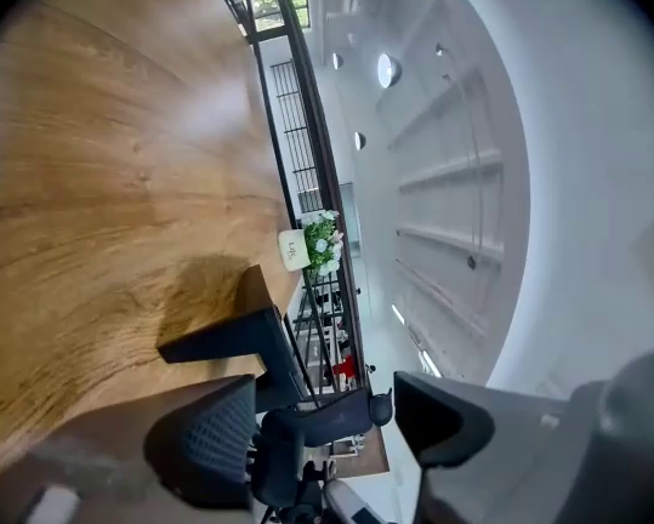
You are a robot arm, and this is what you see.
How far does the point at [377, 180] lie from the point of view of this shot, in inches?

231.7 in

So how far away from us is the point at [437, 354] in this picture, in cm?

396.3 cm

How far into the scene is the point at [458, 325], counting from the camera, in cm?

337.3 cm

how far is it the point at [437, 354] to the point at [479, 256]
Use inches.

109.9 in

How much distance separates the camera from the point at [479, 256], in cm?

271.9 cm

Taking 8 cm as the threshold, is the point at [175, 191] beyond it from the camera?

Yes

